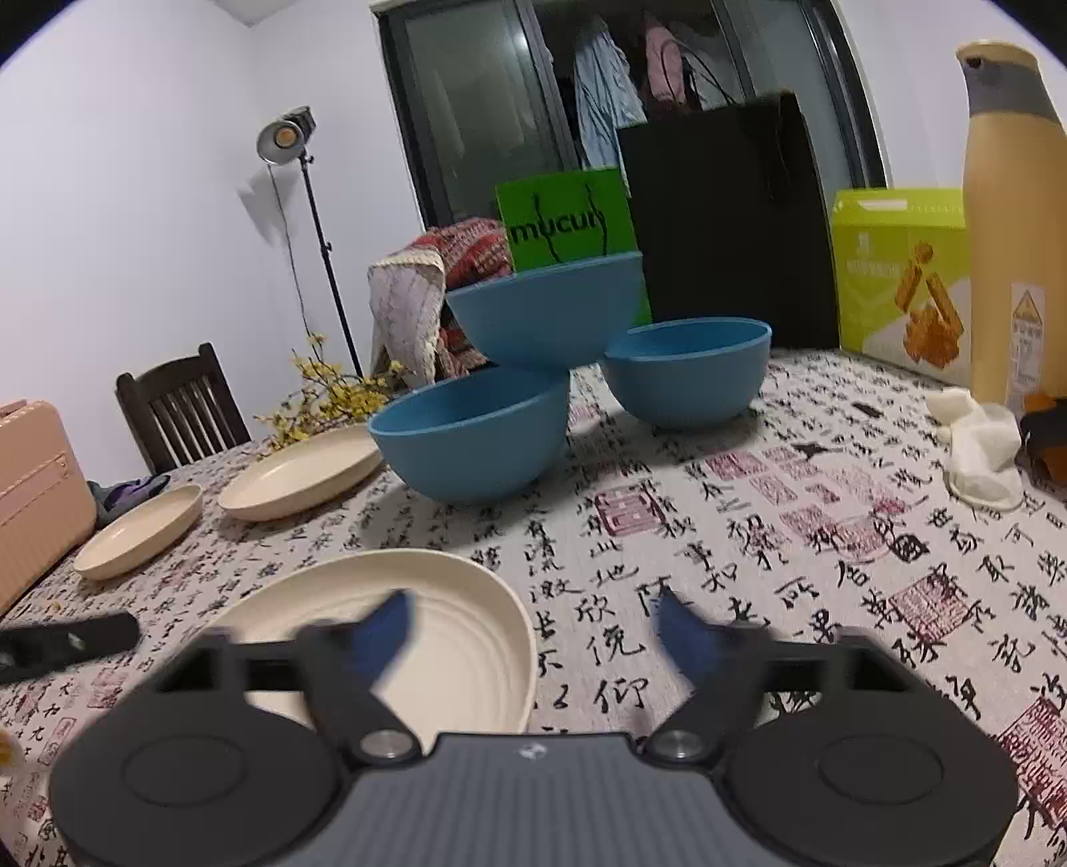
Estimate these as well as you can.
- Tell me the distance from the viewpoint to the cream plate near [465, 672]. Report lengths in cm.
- 20.8 cm
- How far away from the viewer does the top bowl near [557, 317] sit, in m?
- 0.310 m
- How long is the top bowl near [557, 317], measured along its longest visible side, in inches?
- 5.0 in
